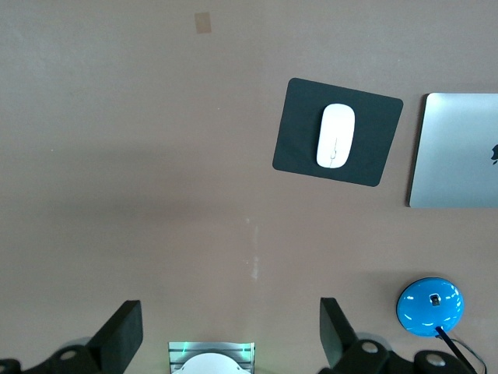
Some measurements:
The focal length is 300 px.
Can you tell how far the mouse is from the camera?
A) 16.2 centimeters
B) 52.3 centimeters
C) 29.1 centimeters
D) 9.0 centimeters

B) 52.3 centimeters

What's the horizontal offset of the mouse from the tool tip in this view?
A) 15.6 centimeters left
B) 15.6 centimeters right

B) 15.6 centimeters right

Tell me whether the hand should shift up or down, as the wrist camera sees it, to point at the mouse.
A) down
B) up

B) up

